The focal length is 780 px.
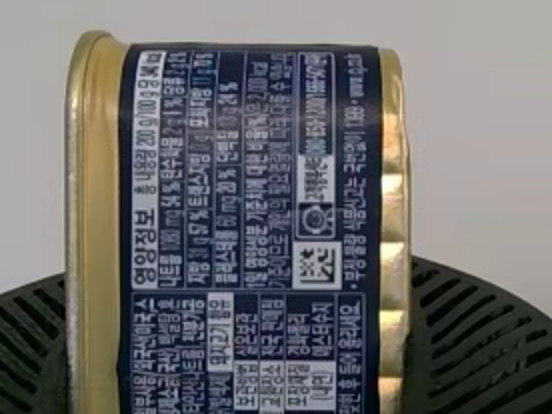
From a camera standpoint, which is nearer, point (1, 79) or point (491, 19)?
point (1, 79)

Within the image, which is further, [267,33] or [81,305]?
[267,33]

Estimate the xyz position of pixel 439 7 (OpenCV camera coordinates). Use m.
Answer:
(0.124, -0.151, 0.599)

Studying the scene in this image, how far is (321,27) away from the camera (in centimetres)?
56.7

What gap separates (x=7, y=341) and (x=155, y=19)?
1.439 ft

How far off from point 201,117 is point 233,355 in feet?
0.105

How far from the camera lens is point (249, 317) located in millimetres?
103

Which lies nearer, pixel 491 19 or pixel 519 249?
pixel 491 19

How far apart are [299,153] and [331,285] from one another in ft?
0.059

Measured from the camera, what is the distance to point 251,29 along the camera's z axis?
548mm

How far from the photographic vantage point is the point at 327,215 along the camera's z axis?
0.104 m

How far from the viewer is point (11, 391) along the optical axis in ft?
0.321

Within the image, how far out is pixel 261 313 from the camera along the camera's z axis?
103 mm

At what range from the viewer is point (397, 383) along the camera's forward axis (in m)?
0.102

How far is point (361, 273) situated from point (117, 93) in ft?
0.132

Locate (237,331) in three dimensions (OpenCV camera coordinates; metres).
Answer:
(-0.005, 0.016, 0.103)

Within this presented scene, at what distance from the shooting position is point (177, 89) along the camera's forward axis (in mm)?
106

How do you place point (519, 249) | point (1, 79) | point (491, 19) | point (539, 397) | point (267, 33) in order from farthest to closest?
point (519, 249), point (491, 19), point (267, 33), point (1, 79), point (539, 397)

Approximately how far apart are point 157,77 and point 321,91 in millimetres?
22

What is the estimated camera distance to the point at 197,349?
0.102 m

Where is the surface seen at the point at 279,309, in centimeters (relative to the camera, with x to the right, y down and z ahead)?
(0.0, 1.4, 10.3)

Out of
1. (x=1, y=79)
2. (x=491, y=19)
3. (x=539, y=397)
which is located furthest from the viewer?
(x=491, y=19)

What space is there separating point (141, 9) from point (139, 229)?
0.438m
